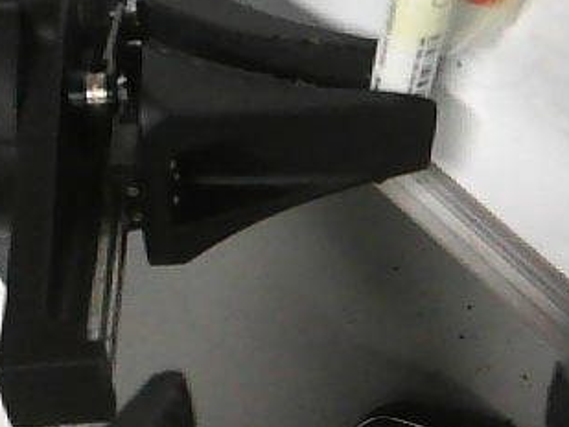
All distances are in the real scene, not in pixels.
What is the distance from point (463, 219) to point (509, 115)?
40 mm

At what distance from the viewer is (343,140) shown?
0.214 metres

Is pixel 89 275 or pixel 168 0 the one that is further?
pixel 168 0

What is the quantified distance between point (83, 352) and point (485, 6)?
0.115 m

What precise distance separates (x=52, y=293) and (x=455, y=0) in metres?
0.108

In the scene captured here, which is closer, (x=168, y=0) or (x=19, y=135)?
(x=19, y=135)

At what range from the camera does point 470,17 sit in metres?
0.207

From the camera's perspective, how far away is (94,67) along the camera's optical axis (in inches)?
7.75

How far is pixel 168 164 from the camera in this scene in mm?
204

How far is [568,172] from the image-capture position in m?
0.211

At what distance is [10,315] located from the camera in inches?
6.61

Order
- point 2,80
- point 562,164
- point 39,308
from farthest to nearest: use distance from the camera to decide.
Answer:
1. point 562,164
2. point 2,80
3. point 39,308

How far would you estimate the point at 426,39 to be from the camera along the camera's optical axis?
8.11 inches

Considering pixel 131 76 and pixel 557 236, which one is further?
pixel 557 236

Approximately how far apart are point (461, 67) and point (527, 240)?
4.8 cm

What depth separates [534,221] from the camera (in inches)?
8.94

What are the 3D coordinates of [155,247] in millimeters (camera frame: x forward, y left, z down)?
(213, 30, 8)

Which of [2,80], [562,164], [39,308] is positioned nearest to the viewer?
[39,308]

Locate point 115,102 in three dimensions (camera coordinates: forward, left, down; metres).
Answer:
(0.193, 0.035, -0.023)

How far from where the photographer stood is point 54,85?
0.602 feet

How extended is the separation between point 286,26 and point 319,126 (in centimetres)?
2.9

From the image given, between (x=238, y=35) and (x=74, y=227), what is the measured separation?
0.063 meters

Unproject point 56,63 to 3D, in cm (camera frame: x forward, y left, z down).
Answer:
(18.6, 4.6, -3.0)
